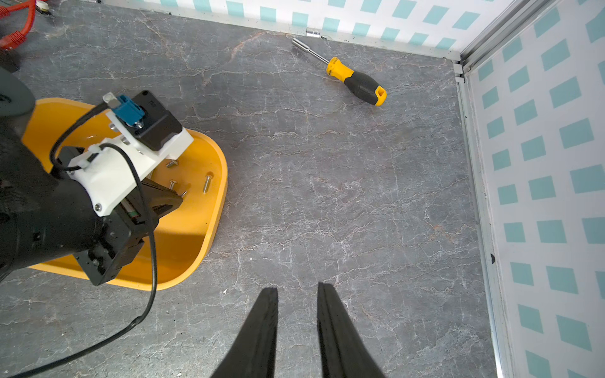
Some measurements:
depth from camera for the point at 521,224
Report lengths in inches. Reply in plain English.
In camera coordinates, the point at 521,224 has a depth of 14.0 in.
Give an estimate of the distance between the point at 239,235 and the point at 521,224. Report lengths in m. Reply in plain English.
A string stretched from the point at 239,235 to the point at 521,224 would measure 0.461 m.
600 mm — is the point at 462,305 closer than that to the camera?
yes
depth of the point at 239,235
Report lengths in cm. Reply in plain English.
The camera is separated from the point at 239,235 by 29.8 cm.
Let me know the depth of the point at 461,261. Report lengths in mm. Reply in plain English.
The point at 461,261 sits 332 mm from the camera.
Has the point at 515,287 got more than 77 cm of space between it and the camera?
no
